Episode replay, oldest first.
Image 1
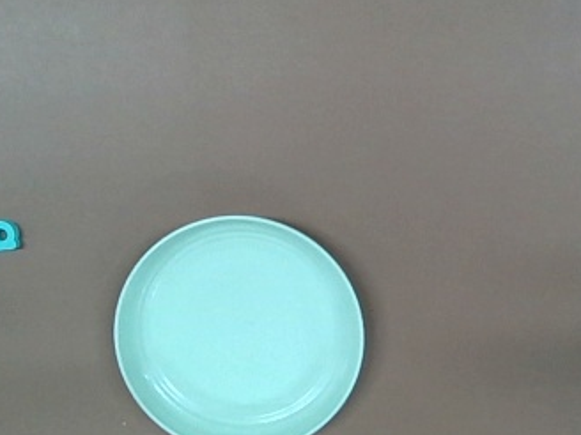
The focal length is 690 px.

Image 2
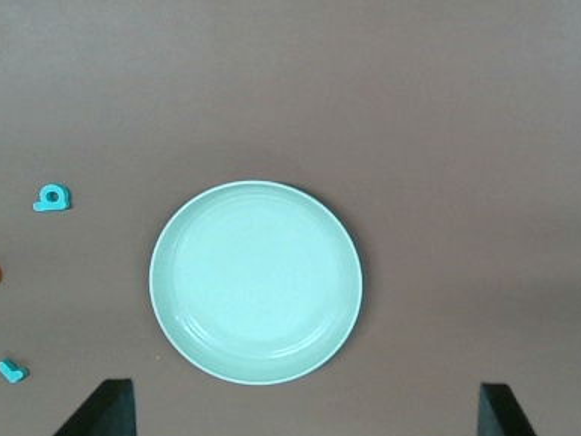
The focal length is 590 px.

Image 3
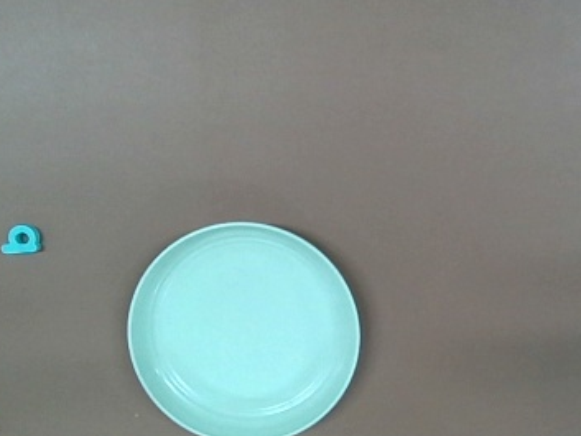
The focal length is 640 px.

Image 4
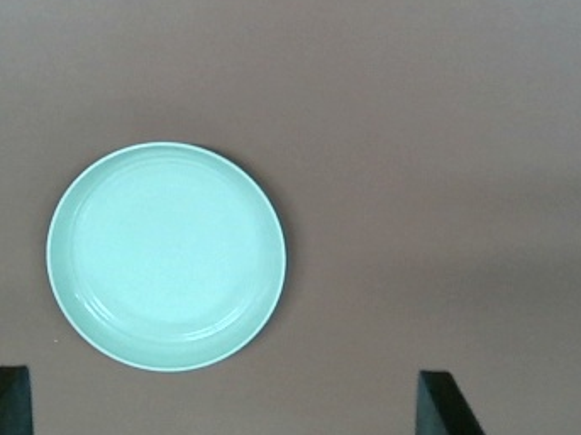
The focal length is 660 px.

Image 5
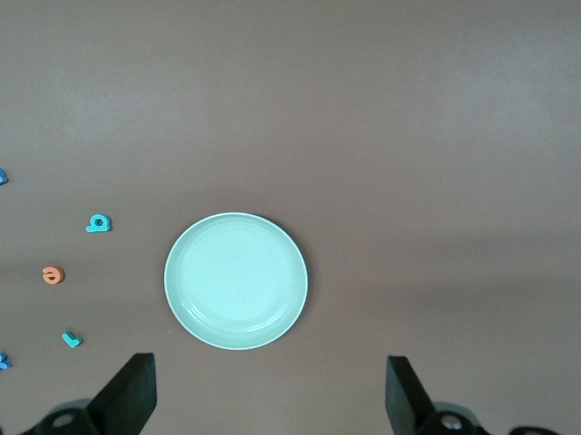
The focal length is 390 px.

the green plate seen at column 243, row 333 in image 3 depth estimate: 57 cm
